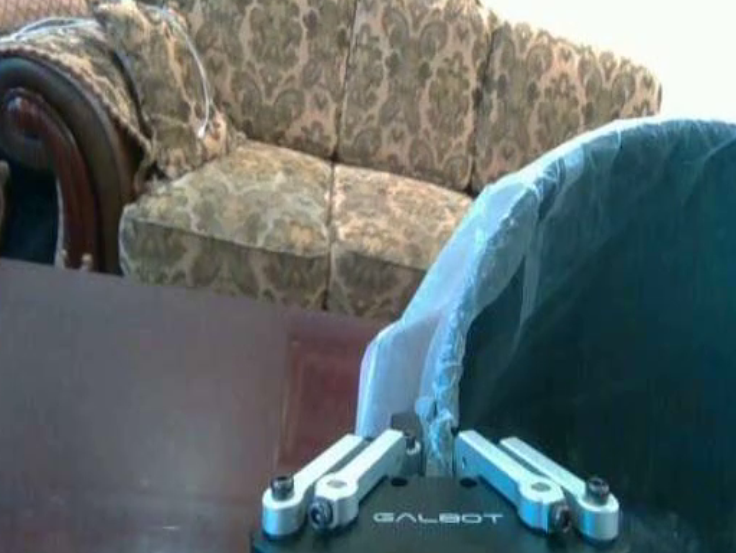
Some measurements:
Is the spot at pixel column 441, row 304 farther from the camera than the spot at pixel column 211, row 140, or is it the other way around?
the spot at pixel column 211, row 140

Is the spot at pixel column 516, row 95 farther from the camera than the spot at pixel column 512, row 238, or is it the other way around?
the spot at pixel column 516, row 95

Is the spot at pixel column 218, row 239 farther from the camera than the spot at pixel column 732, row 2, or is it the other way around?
the spot at pixel column 732, row 2

